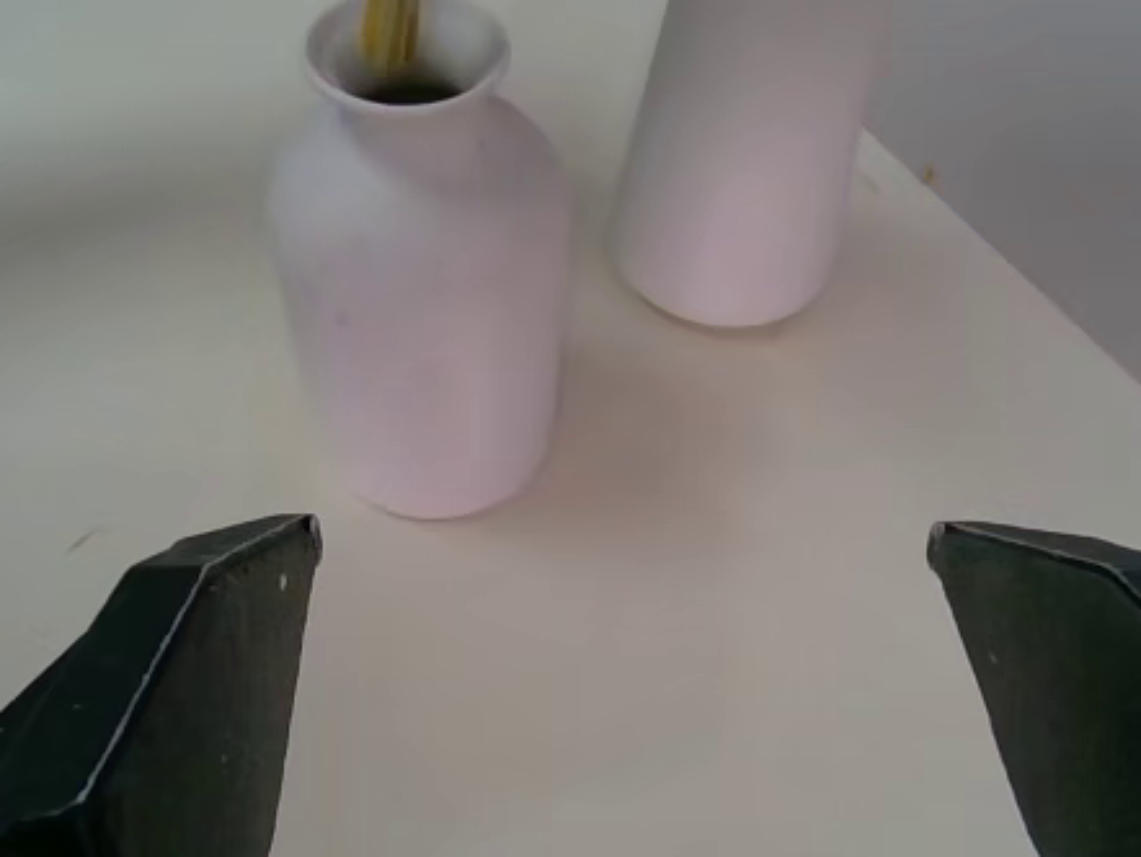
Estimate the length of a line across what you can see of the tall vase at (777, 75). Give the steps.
True size ≈ 6.8 cm
Edges: (657, 50), (869, 95)
Size in pixels = sqrt((869 - 657)^2 + (95 - 50)^2) = 217 px
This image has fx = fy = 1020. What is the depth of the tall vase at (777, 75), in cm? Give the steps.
Distance from the camera = focal length * true size / size in pixels = 1020 * 6.8 / 217 = 32.0 cm
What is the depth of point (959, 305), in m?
0.398
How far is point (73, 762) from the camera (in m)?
0.060
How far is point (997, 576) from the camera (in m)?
0.092
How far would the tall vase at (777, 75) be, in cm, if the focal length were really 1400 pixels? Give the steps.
Distance from the camera = focal length * true size / size in pixels = 1400 * 6.8 / 217 = 43.9 cm
